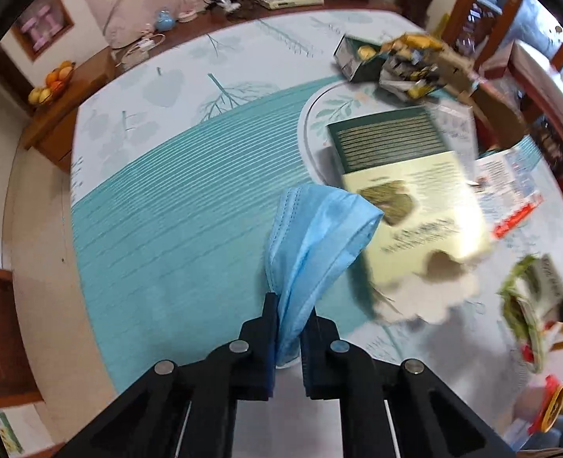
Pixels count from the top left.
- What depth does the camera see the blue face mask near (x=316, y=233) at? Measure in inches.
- 3.8 in.
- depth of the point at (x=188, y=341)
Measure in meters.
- 0.156 m.
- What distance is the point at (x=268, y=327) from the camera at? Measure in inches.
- 3.4 in.
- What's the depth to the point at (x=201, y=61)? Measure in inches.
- 10.1 in.
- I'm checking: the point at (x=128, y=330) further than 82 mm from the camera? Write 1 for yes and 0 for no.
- 1
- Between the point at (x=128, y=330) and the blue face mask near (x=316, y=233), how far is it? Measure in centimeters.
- 17.2 cm.
